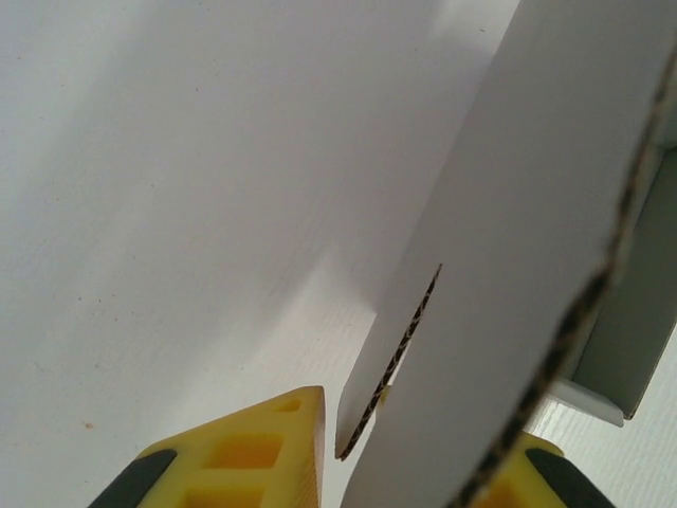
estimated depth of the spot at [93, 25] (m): 0.21
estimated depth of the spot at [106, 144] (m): 0.20
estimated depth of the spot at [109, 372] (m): 0.19
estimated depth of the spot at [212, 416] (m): 0.19
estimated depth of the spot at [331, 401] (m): 0.20
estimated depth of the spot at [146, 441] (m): 0.19
